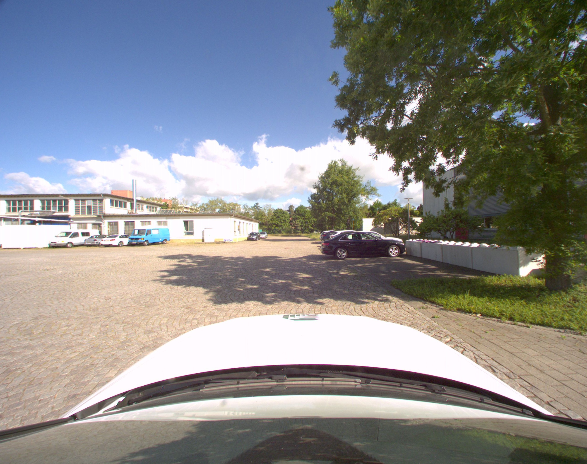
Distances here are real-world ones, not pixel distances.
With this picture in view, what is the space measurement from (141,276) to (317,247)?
14.4 metres

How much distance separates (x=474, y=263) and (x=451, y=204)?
2412mm

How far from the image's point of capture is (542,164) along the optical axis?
444 cm

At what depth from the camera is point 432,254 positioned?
10.3 m

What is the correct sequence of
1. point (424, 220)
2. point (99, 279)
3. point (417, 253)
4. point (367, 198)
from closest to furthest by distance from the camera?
point (99, 279) < point (417, 253) < point (424, 220) < point (367, 198)

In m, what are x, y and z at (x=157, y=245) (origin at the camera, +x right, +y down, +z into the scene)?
(-18.35, 1.96, 28.83)

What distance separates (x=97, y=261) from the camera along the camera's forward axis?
43.5ft

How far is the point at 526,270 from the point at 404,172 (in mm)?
4337

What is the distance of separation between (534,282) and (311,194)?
95.4 ft

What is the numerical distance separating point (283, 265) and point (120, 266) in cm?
900

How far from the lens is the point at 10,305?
201 inches

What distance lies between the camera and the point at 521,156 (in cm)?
367

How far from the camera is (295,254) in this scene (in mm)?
16062

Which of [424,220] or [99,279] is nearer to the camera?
[99,279]

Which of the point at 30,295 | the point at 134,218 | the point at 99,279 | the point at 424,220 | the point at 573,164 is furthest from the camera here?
the point at 134,218

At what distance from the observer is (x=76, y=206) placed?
107 feet

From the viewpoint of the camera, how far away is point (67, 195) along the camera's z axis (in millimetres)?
32088

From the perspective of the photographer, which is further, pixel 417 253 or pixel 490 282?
pixel 417 253

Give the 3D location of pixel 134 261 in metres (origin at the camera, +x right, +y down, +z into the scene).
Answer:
(-10.30, 1.90, 13.84)

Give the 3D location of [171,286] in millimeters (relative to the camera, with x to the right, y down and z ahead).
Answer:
(-4001, 1739, 6988)

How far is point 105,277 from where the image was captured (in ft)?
29.0

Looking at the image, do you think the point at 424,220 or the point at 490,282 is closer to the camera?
the point at 490,282

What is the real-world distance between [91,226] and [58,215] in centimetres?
492
